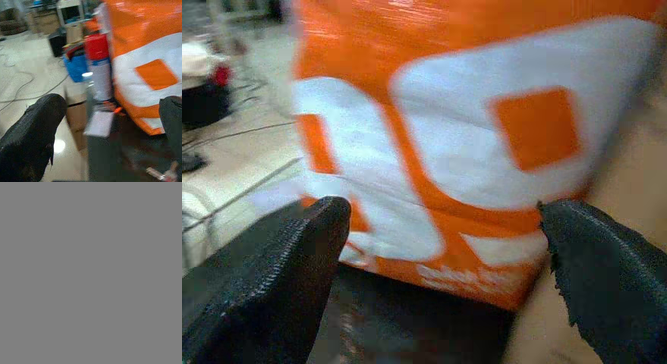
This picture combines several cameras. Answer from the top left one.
### What's the range from the camera to the red-topped canister @ (99, 68)? (in inches)
Approximately 15.5 in.

### What's the range from the camera to point (117, 133)? (in inches)
Approximately 14.5 in.

### What's the range from the camera to point (170, 55)? (in inches)
Approximately 9.4 in.

